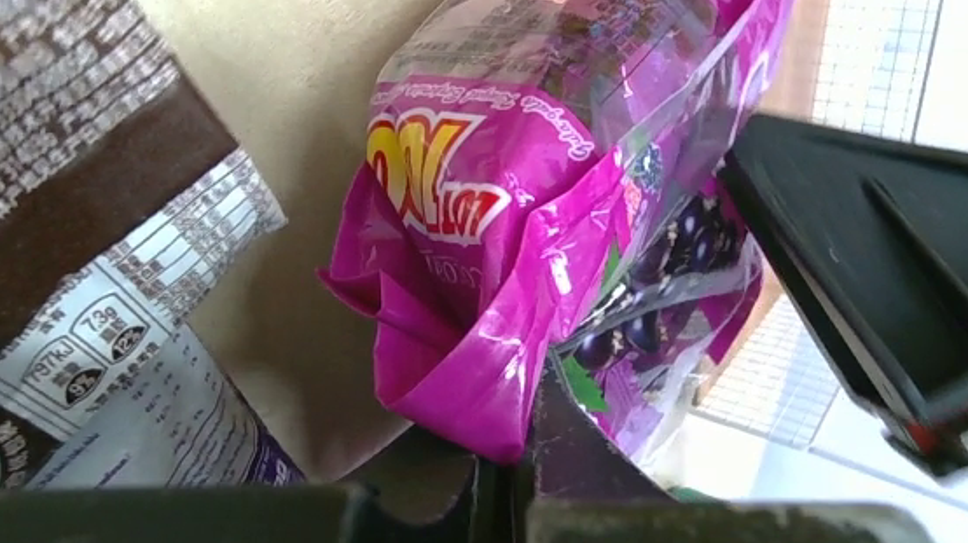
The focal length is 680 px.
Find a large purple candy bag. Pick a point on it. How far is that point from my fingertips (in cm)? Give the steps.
Where the fingertips would meet: pixel (522, 362), depth ≈ 14.8 cm
Large purple candy bag: pixel (570, 96), depth ≈ 10.8 cm
Ahead = object depth - fingertip depth = 10.8 - 14.8 = -4.0 cm
Right of the fingertips ≈ 1.0 cm
Down from the fingertips ≈ -4.9 cm
Straight-line distance = sqrt(ahead^2 + right^2 + down^2) = sqrt((-4.0)^2 + 1.0^2 + (-4.9)^2) = 6.4 cm
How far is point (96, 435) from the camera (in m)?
0.095
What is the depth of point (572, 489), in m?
0.075
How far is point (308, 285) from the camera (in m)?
0.157
